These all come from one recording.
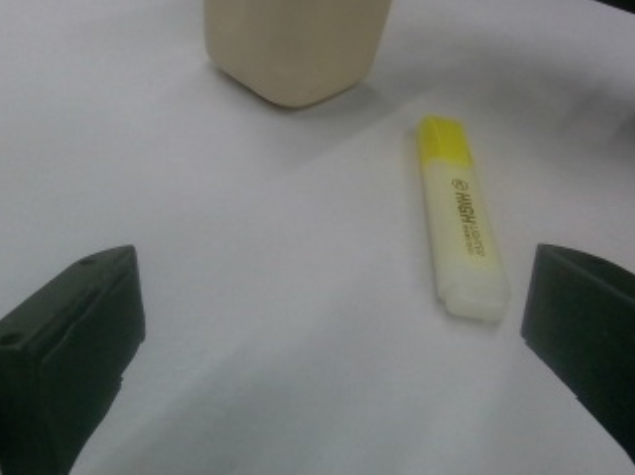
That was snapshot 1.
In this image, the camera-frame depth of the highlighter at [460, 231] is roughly 16.9cm.
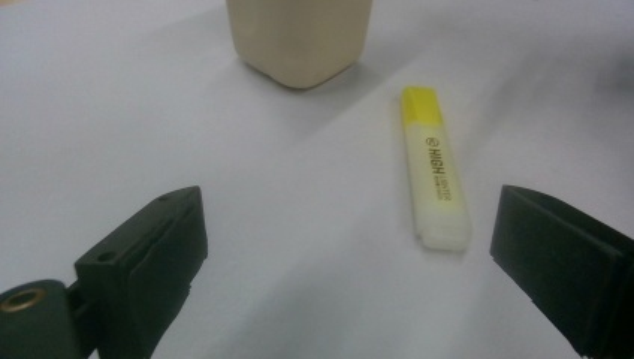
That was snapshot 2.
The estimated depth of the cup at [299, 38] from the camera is 19.4cm.
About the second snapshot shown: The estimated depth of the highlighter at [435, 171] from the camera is 17.0cm.
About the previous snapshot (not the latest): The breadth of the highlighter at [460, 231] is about 2.4cm.
